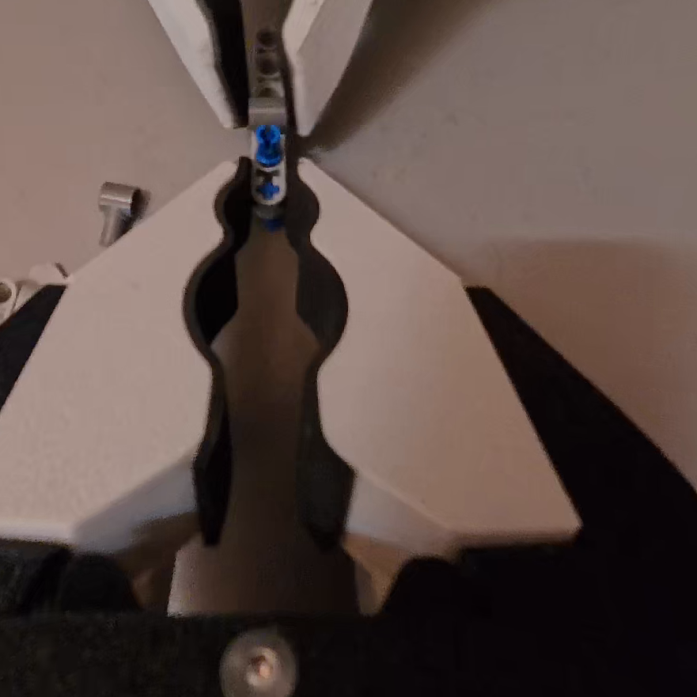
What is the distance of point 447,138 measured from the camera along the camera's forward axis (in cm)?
15.0

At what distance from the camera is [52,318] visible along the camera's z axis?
3.39 inches

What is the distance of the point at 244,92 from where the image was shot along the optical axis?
0.425ft

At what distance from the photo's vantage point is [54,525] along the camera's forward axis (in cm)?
6.5

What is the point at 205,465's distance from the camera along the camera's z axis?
0.073 m

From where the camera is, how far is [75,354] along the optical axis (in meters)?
0.082

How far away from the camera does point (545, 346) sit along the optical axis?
92mm

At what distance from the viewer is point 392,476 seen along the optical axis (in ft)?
0.243
